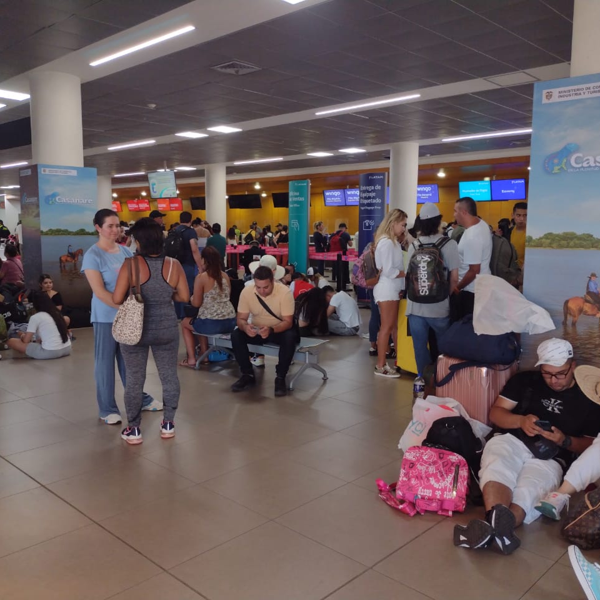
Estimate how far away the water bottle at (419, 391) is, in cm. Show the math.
Endpoints: (419, 376), (413, 403)
Actual size ≈ 22.3 cm
Size in pixels = √((419 - 413)² + (403 - 376)²) = 28 px
Focal length ≈ 570 px
Distance from the camera = focal length × actual size / size in pixels = 570 × 22.3 / 28 = 454.0 cm
